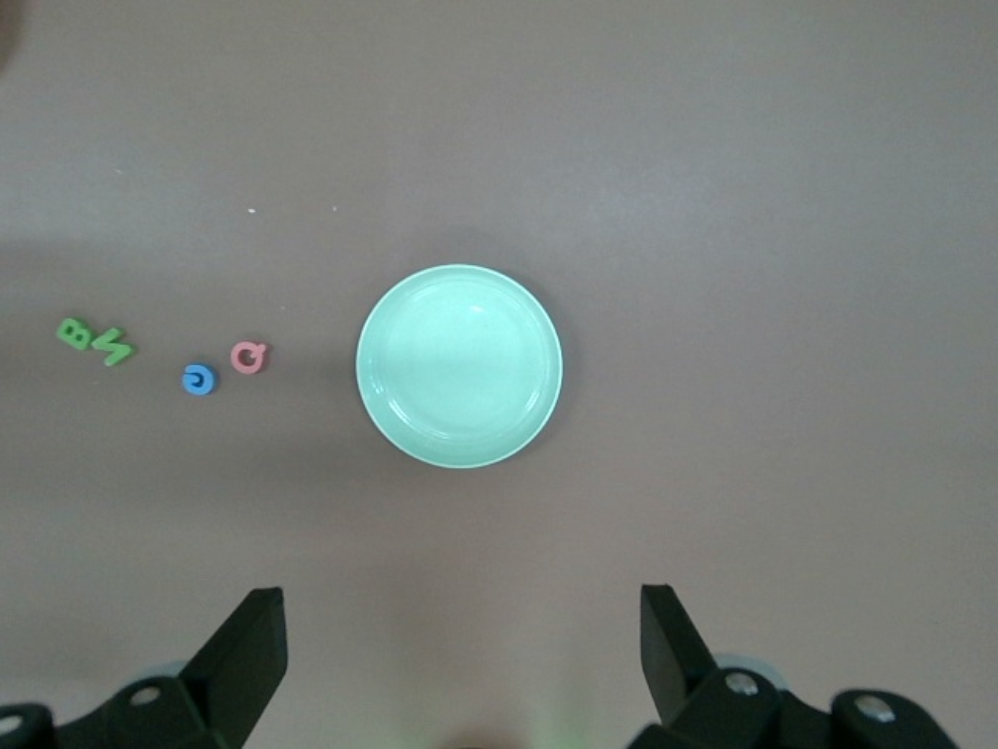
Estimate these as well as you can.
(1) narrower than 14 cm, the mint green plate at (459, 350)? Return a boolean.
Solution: False
